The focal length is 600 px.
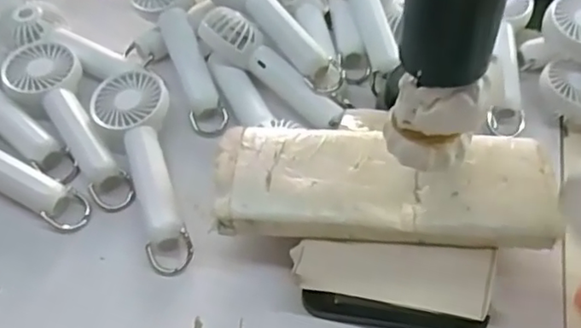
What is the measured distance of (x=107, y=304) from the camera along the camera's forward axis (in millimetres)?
394

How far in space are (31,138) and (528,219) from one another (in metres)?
0.353

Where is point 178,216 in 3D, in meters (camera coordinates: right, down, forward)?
(-0.077, 0.036, 0.422)

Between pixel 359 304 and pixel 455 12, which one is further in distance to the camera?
pixel 359 304

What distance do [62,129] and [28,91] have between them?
0.049 m

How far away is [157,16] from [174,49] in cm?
3.2

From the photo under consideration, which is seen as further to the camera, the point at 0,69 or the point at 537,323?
the point at 0,69

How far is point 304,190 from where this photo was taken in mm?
378

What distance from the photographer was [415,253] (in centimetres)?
37.1

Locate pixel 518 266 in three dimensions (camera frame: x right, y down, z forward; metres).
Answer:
(0.146, 0.066, 0.377)

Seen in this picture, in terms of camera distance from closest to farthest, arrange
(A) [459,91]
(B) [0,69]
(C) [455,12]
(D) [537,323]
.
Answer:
(C) [455,12], (A) [459,91], (D) [537,323], (B) [0,69]

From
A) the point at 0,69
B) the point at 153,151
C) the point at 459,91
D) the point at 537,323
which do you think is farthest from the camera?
the point at 0,69

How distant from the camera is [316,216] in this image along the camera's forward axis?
1.210 ft

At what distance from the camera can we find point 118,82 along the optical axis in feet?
1.566

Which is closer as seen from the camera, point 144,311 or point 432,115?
point 432,115

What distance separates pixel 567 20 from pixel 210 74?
28.5cm

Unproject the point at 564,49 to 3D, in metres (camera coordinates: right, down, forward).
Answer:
(0.214, -0.090, 0.458)

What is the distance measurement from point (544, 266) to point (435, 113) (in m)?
0.151

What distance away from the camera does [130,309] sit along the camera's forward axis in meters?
0.391

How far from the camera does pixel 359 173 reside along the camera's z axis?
1.265ft

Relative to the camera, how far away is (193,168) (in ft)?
1.505

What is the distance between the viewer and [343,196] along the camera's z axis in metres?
0.375
